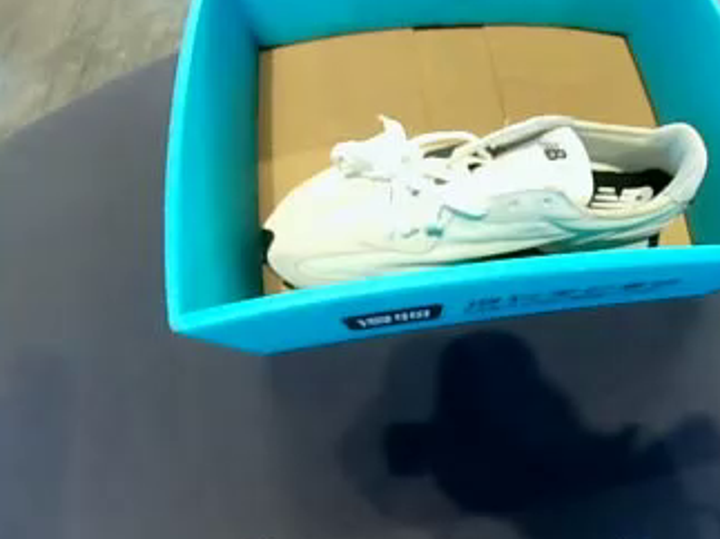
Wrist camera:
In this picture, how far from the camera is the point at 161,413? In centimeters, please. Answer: From where the picture was taken, the point at 161,413 is about 35.1 cm away.
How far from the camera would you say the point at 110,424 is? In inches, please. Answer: The distance from the camera to the point at 110,424 is 14.0 in.
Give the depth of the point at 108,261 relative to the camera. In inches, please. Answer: Relative to the camera, the point at 108,261 sits at a depth of 15.5 in.
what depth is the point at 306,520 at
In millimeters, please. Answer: From the lens, the point at 306,520 is about 315 mm away.
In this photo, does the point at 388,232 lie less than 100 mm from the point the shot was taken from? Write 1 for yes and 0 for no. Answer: 0
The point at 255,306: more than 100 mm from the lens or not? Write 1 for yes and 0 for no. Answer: 1
